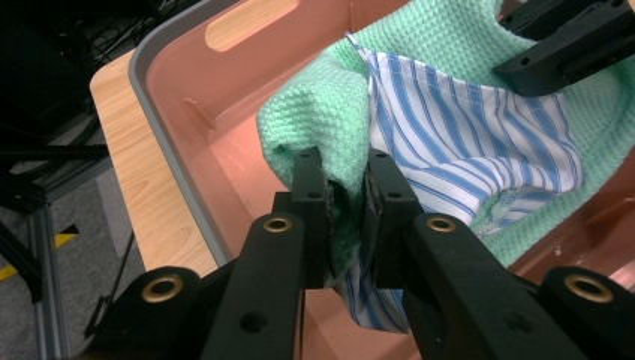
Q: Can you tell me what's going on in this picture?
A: Black gripper fingers are pinching a bunched-up mint-green waffle-textured fabric with a blue-and-white striped part. It's held over a salmon-pink bin with a grey rim, which sits on a light wooden surface. Another black gripper-like tool reaches in from the upper right, and there is a grey floor on the left.
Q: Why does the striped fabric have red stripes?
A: Its stripes are blue, not red.
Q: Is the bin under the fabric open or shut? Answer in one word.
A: Open
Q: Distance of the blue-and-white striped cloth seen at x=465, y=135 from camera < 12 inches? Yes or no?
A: Yes.
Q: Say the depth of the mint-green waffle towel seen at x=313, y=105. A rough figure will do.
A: 4 inches.
